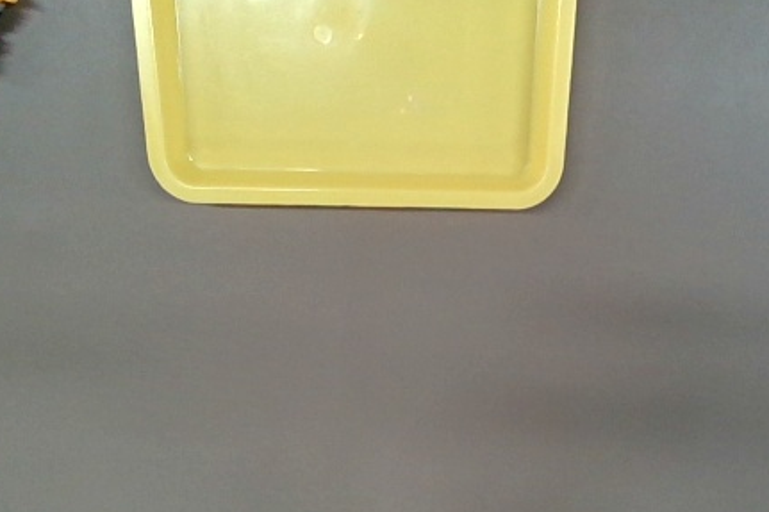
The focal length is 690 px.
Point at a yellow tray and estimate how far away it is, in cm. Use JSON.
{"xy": [343, 54], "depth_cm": 55.1}
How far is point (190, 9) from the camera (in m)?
0.54
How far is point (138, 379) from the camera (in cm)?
63.8
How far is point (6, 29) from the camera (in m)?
0.54
